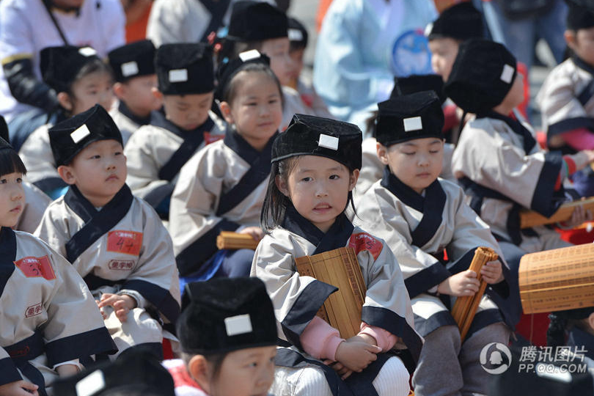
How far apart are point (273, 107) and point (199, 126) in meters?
1.17

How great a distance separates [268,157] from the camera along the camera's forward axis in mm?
8913

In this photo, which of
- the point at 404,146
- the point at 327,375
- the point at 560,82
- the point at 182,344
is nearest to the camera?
the point at 182,344

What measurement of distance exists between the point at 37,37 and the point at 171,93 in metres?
2.92

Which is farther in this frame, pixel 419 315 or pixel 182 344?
pixel 419 315

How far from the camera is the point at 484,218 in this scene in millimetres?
9134

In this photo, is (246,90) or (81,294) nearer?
(81,294)

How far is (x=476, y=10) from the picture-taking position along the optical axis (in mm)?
11964

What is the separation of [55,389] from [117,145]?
2993 millimetres

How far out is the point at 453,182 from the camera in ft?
29.0

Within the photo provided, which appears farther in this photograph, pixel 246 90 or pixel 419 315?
pixel 246 90

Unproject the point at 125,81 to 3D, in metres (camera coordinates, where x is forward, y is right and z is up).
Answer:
(10.89, -0.97, 0.66)

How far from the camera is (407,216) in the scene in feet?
25.6

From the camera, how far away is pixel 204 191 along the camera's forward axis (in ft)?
29.1

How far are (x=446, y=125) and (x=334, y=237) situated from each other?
404 cm

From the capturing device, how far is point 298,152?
6805 mm

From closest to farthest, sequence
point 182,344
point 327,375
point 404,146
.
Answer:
point 182,344 → point 327,375 → point 404,146

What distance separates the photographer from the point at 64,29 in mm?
12574

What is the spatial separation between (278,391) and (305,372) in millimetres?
188

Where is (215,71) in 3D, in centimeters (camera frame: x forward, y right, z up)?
(1092, -46, 72)

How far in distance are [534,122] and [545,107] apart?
4711 millimetres

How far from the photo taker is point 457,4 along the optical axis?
11.9 meters

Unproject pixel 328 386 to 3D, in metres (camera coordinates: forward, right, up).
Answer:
(6.43, 0.10, -0.63)
